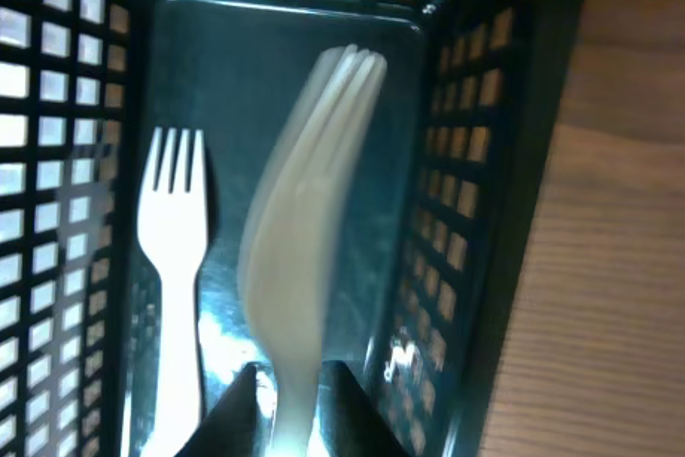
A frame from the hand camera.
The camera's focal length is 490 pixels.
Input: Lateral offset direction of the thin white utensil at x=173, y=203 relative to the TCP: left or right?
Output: Left.
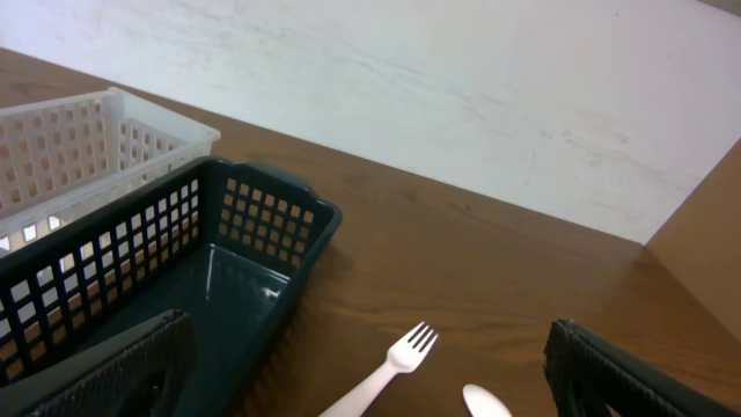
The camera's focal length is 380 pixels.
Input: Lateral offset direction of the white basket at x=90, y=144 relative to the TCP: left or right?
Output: Left.
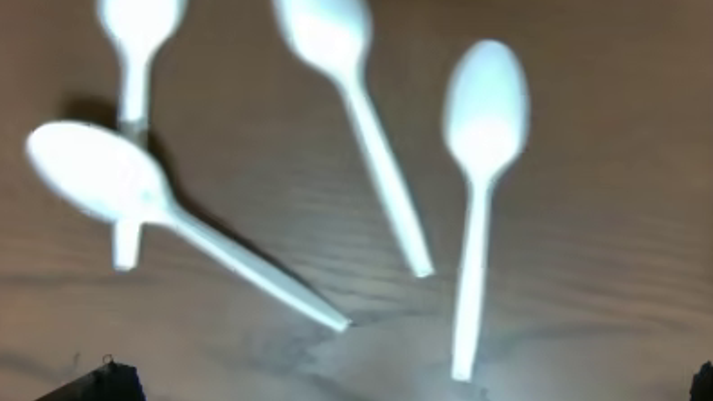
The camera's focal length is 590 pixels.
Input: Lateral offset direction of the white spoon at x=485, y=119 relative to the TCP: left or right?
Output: Right.
